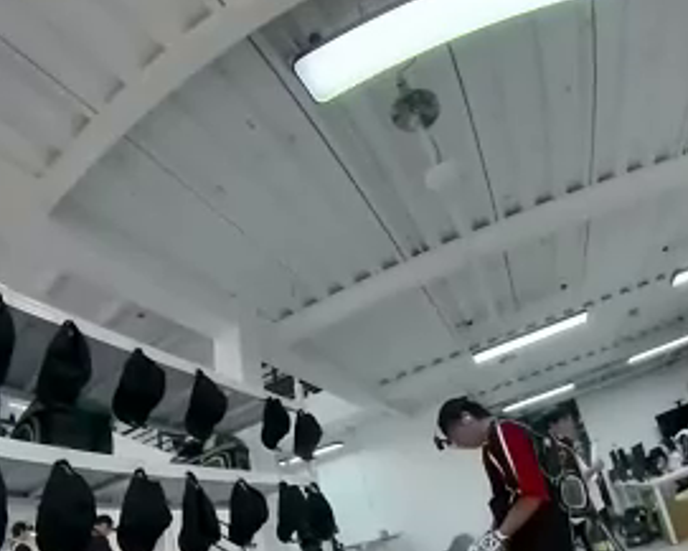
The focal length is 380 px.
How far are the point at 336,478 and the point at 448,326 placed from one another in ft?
8.028

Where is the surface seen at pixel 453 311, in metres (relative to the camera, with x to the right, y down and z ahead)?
(1.013, 0.307, 3.496)

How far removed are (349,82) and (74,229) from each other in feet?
4.930

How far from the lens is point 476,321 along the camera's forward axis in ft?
12.170

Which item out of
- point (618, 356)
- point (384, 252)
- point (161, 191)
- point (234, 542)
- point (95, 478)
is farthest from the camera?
point (618, 356)

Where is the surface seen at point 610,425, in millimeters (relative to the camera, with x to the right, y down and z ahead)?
(3276, 1687, 3751)

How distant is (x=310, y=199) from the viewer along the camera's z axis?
2.294 metres

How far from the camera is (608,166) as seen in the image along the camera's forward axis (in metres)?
2.309

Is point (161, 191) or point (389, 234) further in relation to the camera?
point (389, 234)

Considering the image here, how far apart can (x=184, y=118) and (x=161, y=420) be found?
1.417 meters

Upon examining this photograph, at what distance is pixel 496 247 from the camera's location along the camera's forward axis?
2596 millimetres

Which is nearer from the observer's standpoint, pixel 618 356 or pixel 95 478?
pixel 95 478

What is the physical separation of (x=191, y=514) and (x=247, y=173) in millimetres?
1638

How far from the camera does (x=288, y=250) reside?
2574 millimetres

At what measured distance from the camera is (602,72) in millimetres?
1779

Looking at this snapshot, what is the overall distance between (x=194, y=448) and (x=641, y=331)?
5142mm

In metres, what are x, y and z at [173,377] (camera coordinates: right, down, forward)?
(-0.681, 0.370, 1.447)

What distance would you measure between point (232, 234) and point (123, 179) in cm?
69.2

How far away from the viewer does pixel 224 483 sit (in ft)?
4.278

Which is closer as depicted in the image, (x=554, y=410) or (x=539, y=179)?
(x=539, y=179)

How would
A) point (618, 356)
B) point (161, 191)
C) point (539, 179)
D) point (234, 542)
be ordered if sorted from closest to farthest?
point (234, 542) < point (161, 191) < point (539, 179) < point (618, 356)

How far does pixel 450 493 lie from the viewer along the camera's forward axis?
12.494 ft

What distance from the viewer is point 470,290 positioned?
3273mm
